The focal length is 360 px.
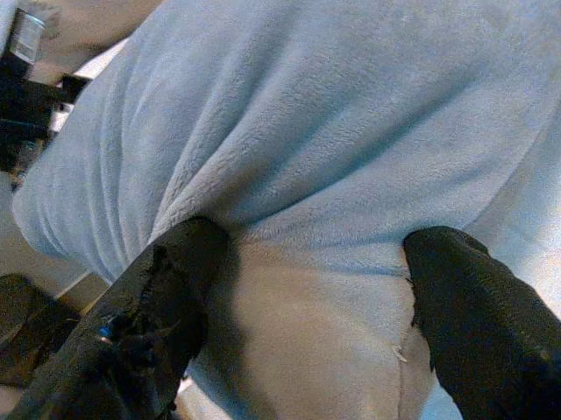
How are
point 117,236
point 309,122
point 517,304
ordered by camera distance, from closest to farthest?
point 517,304, point 309,122, point 117,236

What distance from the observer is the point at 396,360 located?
84mm

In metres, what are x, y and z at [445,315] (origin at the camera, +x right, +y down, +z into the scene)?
(0.037, 0.024, 0.079)

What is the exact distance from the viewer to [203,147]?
9.5cm

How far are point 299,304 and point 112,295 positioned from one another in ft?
0.152

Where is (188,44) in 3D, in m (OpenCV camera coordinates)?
(-0.027, -0.047, 0.104)

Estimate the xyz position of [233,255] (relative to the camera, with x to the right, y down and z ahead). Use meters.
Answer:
(-0.013, 0.014, 0.102)

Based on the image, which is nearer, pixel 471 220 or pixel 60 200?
pixel 471 220

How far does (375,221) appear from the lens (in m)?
0.094

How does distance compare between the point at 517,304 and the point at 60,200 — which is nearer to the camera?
the point at 517,304

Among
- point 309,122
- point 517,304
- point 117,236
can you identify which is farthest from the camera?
point 117,236

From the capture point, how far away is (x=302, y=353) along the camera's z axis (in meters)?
0.087

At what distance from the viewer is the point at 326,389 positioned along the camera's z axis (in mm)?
82

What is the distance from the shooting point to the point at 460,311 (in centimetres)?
7.4

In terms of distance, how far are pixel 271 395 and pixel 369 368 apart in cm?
2.4

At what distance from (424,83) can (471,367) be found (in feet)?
0.213

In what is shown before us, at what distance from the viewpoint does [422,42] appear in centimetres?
8.6

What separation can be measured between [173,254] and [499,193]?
0.090 meters

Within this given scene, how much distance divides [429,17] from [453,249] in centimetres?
5.6

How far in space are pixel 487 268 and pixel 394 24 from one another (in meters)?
0.059

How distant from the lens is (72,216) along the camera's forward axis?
0.148 m

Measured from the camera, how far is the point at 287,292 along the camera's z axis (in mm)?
96
